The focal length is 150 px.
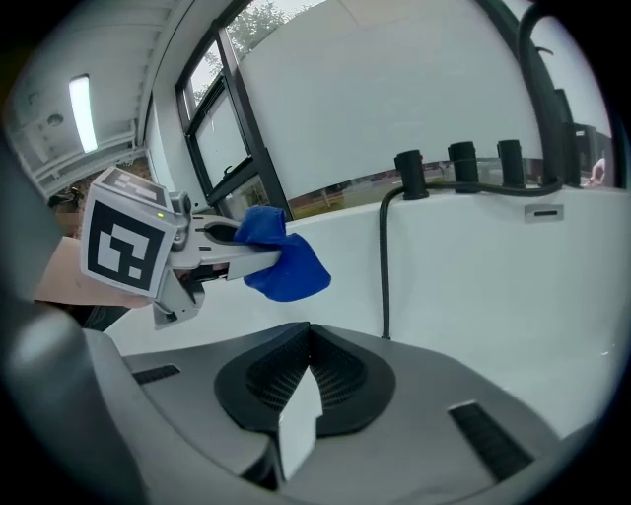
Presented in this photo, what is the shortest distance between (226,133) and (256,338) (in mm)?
1438

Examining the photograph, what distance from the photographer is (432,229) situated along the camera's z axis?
0.648ft

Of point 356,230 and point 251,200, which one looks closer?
point 356,230

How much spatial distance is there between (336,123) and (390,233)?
70.8 centimetres

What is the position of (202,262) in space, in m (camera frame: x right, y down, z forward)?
(-0.095, 0.010, 0.110)

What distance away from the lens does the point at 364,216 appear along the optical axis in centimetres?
25.1

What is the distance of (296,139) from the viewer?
0.73 metres

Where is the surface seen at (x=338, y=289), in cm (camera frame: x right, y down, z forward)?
(5.5, 8.5, 32.1)

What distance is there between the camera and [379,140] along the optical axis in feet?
1.85

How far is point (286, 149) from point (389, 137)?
0.58 meters

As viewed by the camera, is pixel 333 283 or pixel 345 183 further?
pixel 345 183

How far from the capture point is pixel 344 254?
0.959ft

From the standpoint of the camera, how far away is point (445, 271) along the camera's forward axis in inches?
7.91

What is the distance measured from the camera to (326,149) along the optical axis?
2.273ft

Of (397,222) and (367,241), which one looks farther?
(367,241)

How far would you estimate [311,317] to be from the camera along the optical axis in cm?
38.8

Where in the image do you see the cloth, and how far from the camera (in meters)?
(281,260), 0.189 meters

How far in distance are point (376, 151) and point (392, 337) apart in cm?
74.1
